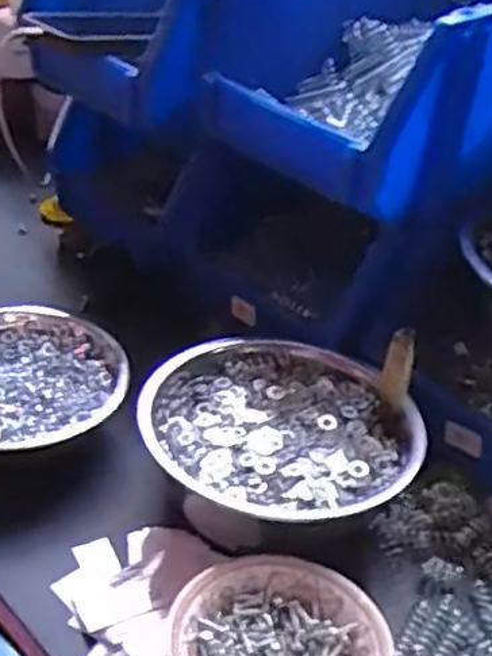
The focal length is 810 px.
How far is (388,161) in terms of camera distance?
0.58 meters

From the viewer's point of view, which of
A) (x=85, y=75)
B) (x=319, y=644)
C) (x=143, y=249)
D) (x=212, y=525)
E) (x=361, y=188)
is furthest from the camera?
(x=143, y=249)

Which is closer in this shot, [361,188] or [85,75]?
[361,188]

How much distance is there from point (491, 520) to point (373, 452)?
0.358 ft

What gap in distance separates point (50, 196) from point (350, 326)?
1.436 feet

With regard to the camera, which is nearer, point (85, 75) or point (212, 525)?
point (212, 525)

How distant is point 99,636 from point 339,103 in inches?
18.55

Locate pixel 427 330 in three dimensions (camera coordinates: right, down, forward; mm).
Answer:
(140, 5, 650)

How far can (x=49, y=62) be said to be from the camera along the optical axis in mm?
700

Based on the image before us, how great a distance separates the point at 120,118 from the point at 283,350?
0.850 ft

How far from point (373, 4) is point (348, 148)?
0.792 ft

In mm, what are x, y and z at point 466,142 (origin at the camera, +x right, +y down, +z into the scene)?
(159, -131, 629)

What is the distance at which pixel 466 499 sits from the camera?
578 millimetres

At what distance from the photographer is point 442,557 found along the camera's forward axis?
54.5 centimetres

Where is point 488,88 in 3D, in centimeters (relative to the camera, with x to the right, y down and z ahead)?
(16.7, -16.3, 60.9)

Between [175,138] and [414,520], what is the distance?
37.9 cm

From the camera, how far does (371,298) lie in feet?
2.02

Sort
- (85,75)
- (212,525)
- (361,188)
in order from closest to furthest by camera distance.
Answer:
(212,525) → (361,188) → (85,75)

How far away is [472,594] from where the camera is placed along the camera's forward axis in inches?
20.47

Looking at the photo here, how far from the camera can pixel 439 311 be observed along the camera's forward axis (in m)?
0.67

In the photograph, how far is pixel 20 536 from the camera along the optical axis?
52.8 cm

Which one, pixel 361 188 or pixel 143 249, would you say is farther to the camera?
pixel 143 249

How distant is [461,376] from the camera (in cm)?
66.3
